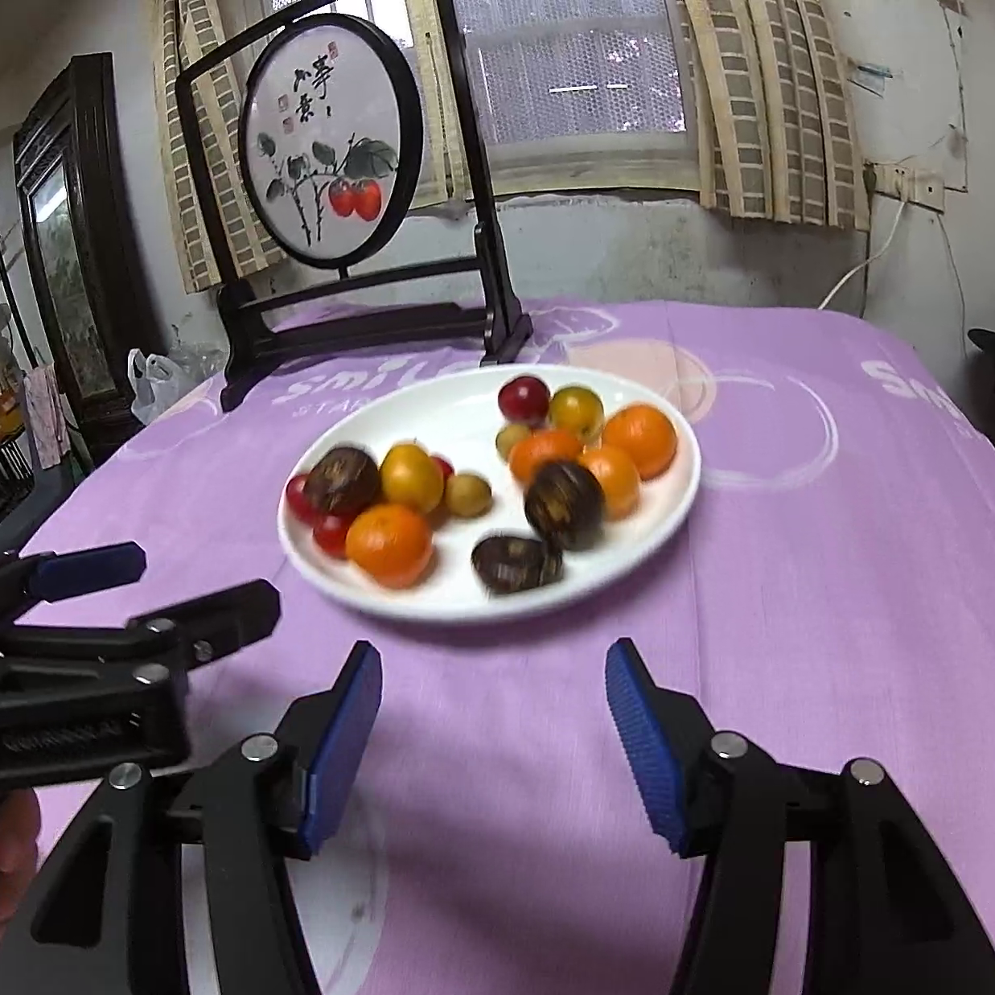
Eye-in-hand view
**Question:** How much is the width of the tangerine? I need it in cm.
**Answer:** 4.5

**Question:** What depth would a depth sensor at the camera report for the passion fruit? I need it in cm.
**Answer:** 22.2

